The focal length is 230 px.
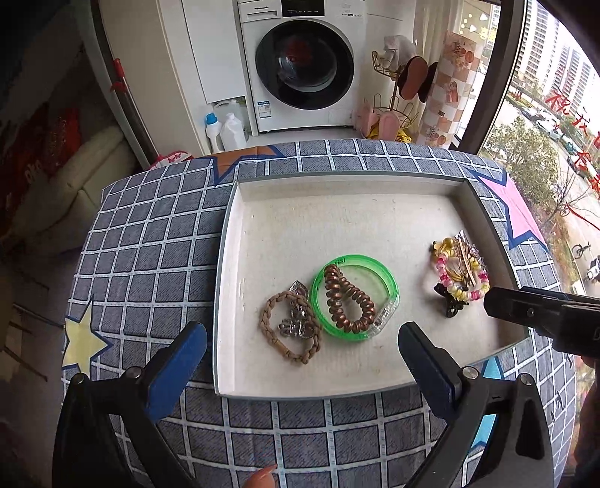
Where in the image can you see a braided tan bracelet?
[268,323]

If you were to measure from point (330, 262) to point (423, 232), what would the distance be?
117 millimetres

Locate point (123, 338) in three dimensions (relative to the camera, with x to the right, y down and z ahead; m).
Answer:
(-0.196, 0.089, 0.186)

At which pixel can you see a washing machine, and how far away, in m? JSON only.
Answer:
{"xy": [304, 64], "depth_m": 0.795}

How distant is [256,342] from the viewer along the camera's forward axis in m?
0.185

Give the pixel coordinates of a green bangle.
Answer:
(390, 280)

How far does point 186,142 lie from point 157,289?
3.238ft

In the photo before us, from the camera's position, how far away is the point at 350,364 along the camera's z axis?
173mm

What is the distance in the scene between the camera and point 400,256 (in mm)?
218

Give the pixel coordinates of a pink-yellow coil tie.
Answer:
(443,270)

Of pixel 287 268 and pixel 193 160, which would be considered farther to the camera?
pixel 193 160

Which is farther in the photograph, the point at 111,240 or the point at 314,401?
the point at 111,240

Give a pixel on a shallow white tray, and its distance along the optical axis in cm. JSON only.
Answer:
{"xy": [240, 210], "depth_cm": 24.7}

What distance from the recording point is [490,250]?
202mm

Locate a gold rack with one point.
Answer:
(398, 98)

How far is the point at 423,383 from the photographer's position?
0.079 meters

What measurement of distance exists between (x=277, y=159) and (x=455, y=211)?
9.73 inches

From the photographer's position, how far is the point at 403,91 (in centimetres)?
79.3

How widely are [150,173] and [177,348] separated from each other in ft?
1.146

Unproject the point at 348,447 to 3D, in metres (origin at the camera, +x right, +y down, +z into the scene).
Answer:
(0.038, 0.156, 0.139)

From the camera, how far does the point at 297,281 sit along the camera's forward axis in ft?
0.663

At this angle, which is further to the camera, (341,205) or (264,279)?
(341,205)

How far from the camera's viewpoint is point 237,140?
1.097 meters
